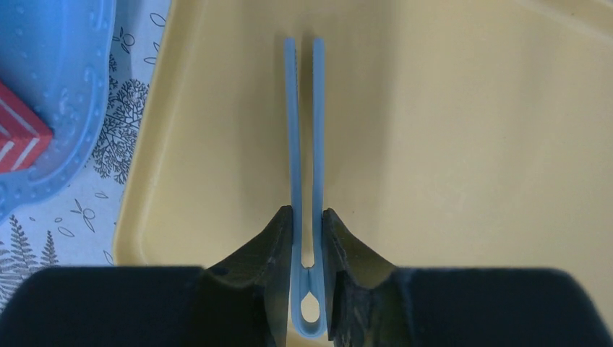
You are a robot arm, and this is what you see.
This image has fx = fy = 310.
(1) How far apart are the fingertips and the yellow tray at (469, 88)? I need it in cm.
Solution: 9.6 cm
